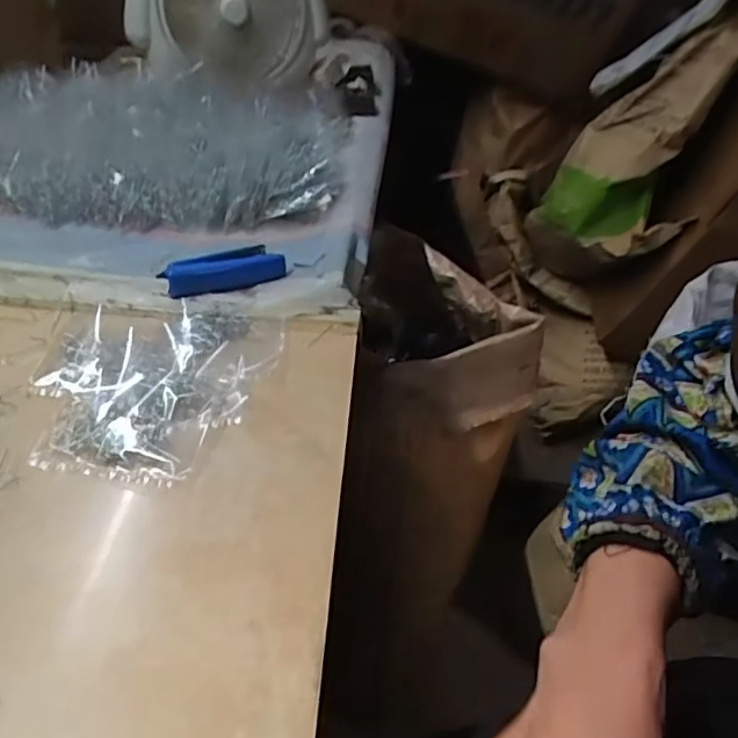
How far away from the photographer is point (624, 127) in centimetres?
104.5

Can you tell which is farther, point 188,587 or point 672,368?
point 672,368

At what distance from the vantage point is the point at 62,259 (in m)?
0.57

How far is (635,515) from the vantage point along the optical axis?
329 millimetres

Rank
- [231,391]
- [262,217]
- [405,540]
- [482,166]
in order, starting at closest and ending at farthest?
[231,391], [262,217], [405,540], [482,166]

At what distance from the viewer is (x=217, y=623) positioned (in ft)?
1.05

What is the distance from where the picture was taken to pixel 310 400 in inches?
18.06

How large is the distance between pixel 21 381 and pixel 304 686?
0.928ft

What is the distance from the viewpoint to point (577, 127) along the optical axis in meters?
1.44

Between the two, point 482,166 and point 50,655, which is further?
point 482,166

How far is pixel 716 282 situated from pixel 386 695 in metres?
0.78

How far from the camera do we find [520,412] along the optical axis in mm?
854

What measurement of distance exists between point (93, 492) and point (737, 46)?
3.353ft

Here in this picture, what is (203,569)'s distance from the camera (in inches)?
13.64

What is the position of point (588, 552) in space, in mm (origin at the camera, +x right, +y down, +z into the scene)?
(116, 97, 343)

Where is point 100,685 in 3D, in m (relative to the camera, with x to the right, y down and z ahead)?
(-0.120, 0.141, 0.291)

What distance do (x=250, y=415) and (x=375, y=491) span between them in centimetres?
43.5

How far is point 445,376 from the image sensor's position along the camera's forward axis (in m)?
0.76

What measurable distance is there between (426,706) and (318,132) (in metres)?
0.88

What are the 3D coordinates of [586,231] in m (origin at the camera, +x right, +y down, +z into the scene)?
(0.348, -0.220, 1.042)

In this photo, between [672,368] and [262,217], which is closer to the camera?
[672,368]

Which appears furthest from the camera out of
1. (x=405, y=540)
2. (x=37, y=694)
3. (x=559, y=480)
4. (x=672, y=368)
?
(x=559, y=480)

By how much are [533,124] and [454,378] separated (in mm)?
888
